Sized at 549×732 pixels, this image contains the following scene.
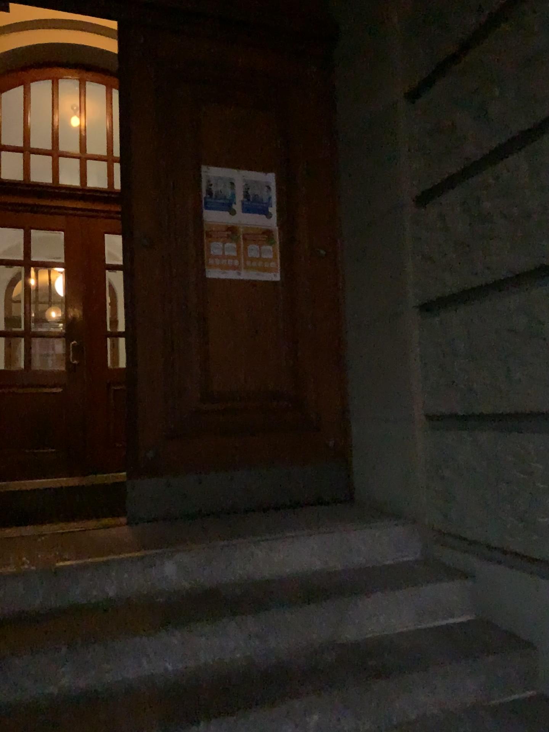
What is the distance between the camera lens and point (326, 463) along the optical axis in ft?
11.0

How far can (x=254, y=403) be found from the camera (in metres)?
3.22

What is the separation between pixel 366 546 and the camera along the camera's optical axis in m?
2.59

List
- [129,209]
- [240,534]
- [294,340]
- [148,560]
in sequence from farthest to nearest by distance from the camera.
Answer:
[294,340] > [129,209] > [240,534] > [148,560]

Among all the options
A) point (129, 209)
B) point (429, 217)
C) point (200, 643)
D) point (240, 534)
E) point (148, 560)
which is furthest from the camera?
point (129, 209)

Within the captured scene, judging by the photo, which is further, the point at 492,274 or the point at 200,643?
the point at 492,274

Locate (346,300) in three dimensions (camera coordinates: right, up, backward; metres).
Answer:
(0.41, 0.32, -3.38)

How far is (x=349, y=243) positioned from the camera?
3.28 metres

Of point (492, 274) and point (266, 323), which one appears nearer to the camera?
point (492, 274)

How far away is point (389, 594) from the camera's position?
2.33m

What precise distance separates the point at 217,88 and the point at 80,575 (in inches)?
101

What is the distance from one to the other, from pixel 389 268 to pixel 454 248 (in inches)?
19.4

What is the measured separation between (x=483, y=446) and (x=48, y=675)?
5.67 ft

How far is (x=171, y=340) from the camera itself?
10.1 feet

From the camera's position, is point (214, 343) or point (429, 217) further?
point (214, 343)

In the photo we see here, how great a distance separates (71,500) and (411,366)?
8.18ft

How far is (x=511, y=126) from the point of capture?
222 centimetres

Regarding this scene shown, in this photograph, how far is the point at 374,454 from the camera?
314cm

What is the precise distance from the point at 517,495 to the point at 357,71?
7.43 feet

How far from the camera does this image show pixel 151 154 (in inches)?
125

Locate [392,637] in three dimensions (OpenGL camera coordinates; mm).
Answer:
(427, -1007, -2184)

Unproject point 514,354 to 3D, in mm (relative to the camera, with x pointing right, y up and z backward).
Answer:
(896, 13, -2250)

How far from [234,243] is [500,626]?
7.14ft
